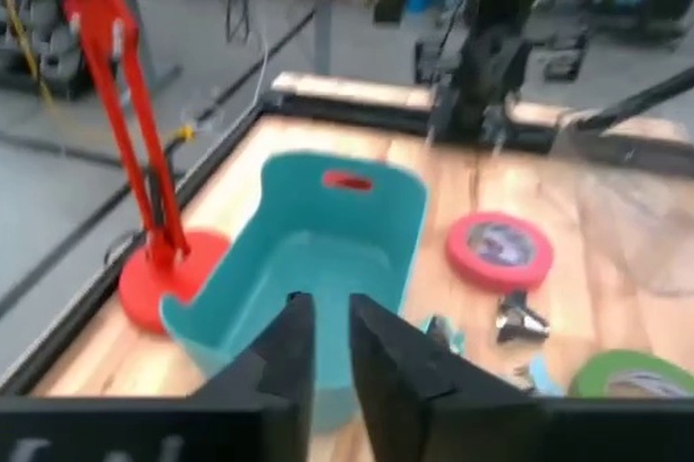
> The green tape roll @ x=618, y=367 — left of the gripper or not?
No
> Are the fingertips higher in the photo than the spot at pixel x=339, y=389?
Yes.
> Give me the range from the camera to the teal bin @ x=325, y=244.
That's 54.6 centimetres.
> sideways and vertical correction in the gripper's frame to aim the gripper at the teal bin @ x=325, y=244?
Move the gripper 2.6 centimetres to the right and 13.4 centimetres down.
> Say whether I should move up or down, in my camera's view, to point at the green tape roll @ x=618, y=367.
Go down.
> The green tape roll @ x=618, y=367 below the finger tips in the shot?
Yes.
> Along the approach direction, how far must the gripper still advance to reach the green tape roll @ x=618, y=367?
Still 23.1 centimetres.
